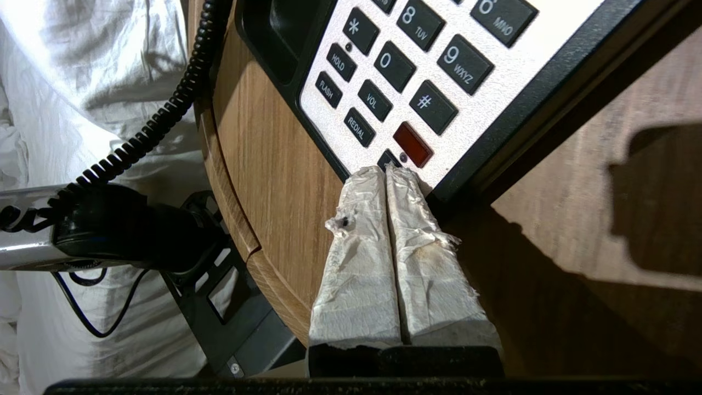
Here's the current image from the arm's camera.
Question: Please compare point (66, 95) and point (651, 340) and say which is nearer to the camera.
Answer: point (651, 340)

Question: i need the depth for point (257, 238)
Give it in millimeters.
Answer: roughly 239 millimetres

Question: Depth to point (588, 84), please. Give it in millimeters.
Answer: roughly 87 millimetres

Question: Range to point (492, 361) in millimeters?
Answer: roughly 64 millimetres

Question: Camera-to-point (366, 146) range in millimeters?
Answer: roughly 132 millimetres

